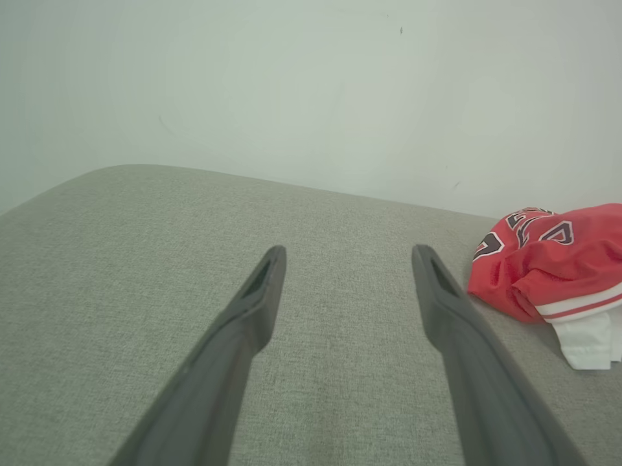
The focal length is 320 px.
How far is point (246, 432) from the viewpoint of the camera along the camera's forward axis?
0.573ft

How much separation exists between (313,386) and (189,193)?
30.3cm

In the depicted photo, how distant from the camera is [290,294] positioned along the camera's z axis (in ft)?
0.857

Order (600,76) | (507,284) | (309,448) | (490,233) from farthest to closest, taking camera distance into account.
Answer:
1. (600,76)
2. (490,233)
3. (507,284)
4. (309,448)

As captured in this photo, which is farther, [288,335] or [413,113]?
[413,113]

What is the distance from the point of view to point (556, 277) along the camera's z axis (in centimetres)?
23.4

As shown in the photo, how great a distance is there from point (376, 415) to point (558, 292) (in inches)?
7.00

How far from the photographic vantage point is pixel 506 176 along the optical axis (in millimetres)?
609

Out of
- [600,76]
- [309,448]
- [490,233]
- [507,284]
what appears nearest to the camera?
[309,448]

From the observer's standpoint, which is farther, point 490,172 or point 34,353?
point 490,172

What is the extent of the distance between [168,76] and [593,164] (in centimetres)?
84.9

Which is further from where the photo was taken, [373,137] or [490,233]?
[373,137]

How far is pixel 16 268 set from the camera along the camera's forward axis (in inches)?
10.50

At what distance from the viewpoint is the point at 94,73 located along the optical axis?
594 mm

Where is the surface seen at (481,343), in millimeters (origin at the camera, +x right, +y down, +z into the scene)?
(39, 25, 65)

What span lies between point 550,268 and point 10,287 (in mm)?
428

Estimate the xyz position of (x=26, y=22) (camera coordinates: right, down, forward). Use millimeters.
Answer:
(-488, -362, 560)

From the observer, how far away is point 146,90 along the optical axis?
601mm

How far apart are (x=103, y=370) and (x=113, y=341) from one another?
0.069 feet

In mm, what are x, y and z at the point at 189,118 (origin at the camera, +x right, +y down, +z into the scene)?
(-227, -217, 617)

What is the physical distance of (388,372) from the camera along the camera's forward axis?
0.685 feet

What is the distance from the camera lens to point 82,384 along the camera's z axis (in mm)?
191

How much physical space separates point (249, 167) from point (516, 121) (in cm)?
53.3
